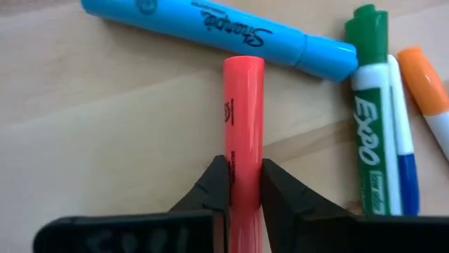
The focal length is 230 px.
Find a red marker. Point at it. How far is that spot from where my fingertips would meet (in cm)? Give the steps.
Where the fingertips would meet: pixel (247, 168), depth ~ 11.0 cm
Red marker: pixel (243, 67), depth ~ 9.2 cm
Forward = object depth - fingertip depth = 9.2 - 11.0 = -1.8 cm
Right of the fingertips ~ -0.3 cm
Down from the fingertips ~ -4.4 cm
Distance = sqrt(forward**2 + right**2 + down**2) = sqrt((-1.8)**2 + (-0.3)**2 + (-4.4)**2) = 4.8 cm
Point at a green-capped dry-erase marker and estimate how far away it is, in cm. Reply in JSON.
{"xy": [367, 27], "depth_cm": 10.3}
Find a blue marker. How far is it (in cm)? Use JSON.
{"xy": [201, 21], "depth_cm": 8.9}
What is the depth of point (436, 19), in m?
0.124
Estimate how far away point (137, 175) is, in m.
0.105
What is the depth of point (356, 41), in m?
0.105
